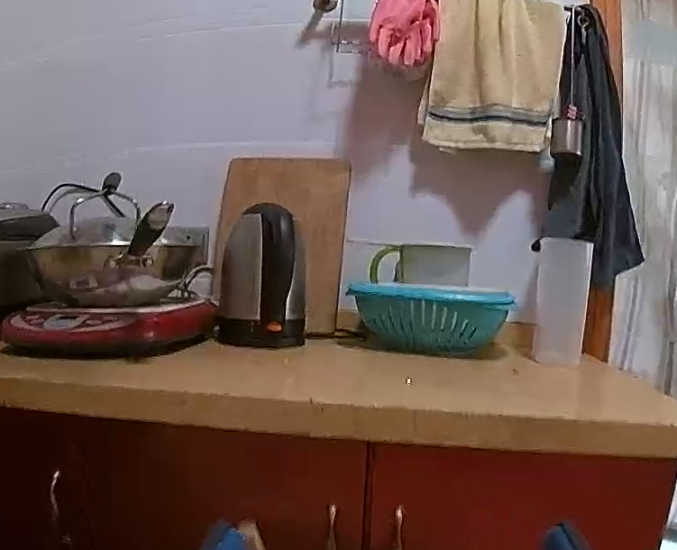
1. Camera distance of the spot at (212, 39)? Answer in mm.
~1166 millimeters
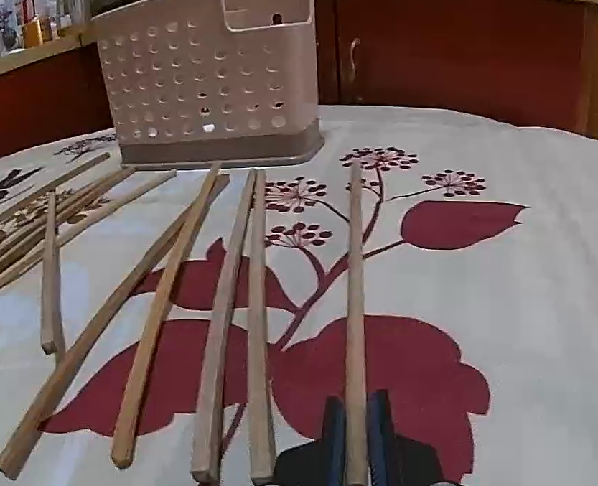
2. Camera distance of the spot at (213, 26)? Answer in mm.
~286 millimeters
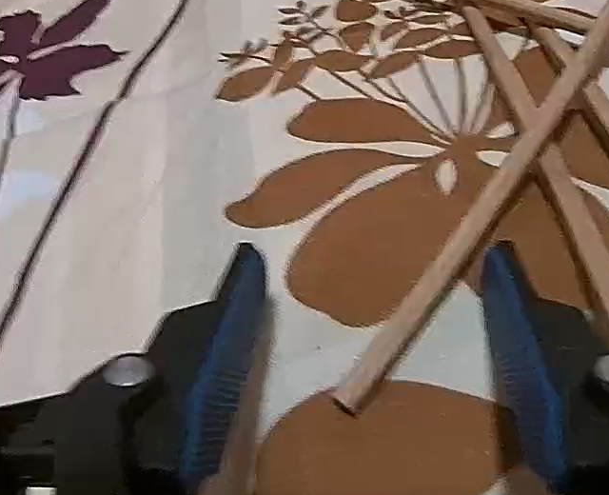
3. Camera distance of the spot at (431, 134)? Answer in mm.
~164 millimeters
